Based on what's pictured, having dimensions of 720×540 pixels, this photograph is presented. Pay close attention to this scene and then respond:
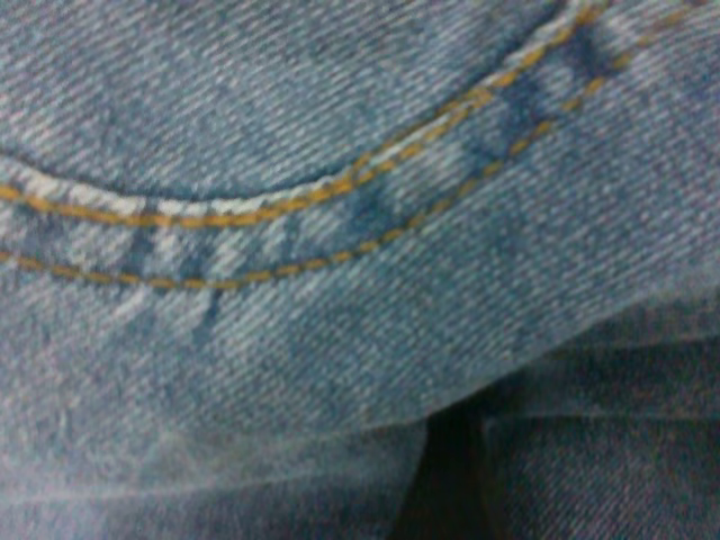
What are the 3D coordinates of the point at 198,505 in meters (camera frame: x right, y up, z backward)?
(-0.027, -0.036, -0.109)

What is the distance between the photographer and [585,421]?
4.20 inches

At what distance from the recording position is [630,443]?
0.345 feet

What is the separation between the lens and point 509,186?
8.3cm

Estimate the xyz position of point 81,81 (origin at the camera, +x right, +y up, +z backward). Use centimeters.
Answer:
(-3.6, 2.5, -8.7)

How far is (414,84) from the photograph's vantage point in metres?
0.085

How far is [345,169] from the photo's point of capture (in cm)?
8.6

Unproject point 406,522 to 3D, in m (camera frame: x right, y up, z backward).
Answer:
(0.005, -0.030, -0.084)

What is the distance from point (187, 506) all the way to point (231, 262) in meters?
0.045

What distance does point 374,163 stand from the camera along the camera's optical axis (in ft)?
0.278

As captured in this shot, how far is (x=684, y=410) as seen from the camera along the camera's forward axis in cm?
10.4

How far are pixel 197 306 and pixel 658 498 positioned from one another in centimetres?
7.2

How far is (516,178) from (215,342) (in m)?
0.043

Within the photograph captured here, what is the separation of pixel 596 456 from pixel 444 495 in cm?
2.9

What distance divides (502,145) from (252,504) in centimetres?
6.7

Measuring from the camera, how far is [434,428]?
0.106 meters

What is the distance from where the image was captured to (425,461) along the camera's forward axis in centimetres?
9.8
